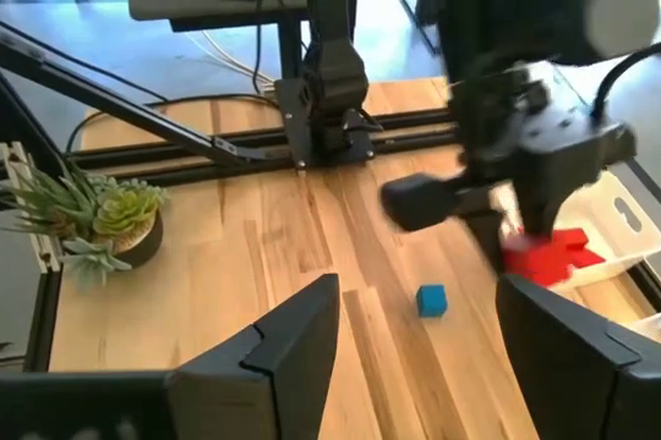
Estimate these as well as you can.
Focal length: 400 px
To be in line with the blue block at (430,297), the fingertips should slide 4.7 cm to the right.
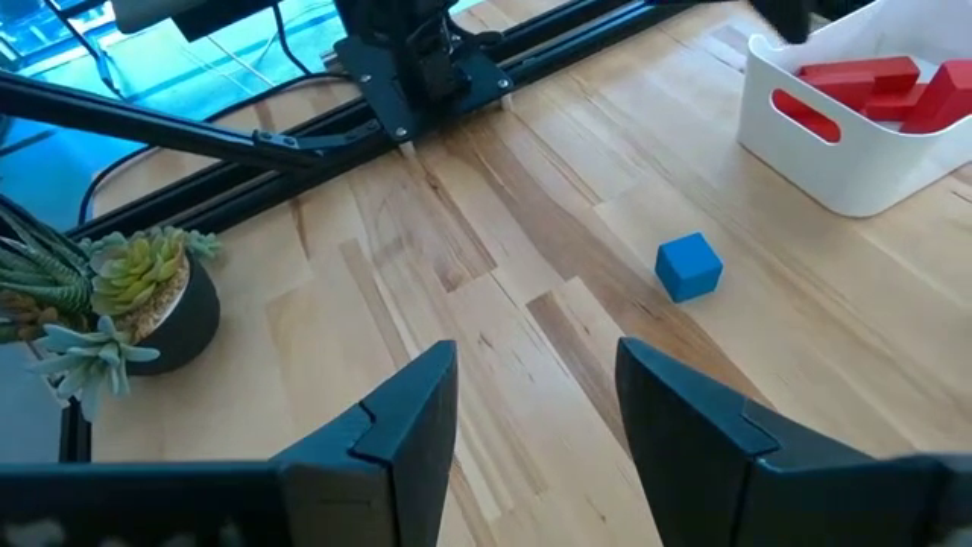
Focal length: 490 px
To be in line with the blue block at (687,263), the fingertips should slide 11.4 cm to the right.
